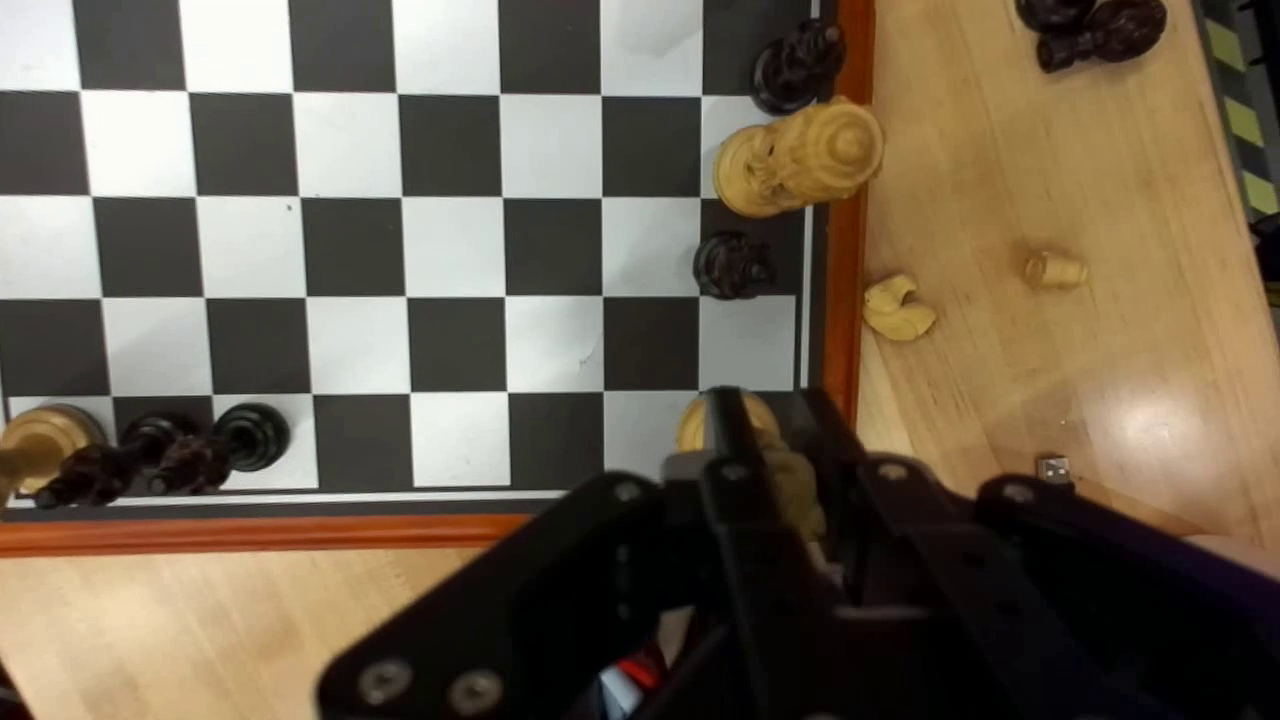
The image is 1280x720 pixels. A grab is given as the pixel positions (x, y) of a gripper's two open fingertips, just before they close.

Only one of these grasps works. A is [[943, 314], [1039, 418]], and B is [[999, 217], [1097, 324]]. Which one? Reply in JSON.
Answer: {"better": "B", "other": "misses"}

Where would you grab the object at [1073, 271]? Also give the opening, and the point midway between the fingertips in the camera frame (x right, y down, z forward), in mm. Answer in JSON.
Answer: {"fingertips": [[1044, 310], [1056, 230]], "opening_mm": 35, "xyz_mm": [182, -40, 325]}

